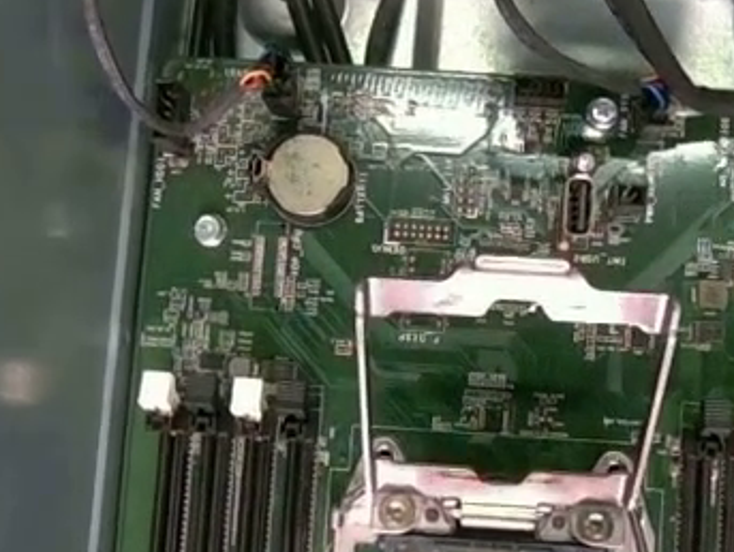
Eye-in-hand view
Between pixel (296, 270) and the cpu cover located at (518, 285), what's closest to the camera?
the cpu cover located at (518, 285)
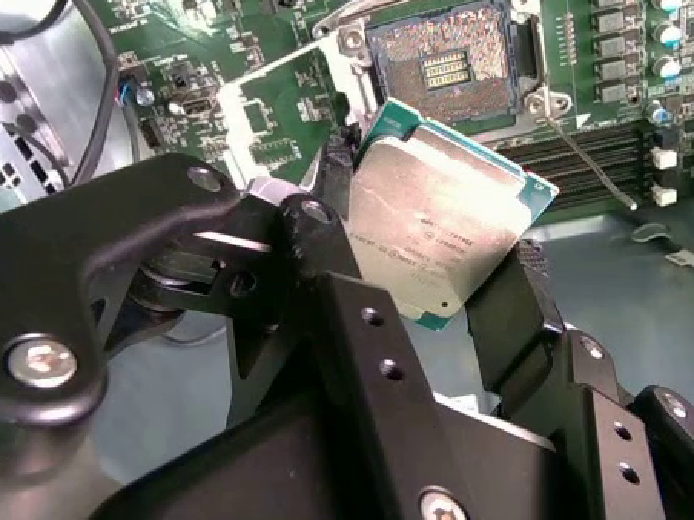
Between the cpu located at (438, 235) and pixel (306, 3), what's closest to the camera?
the cpu located at (438, 235)
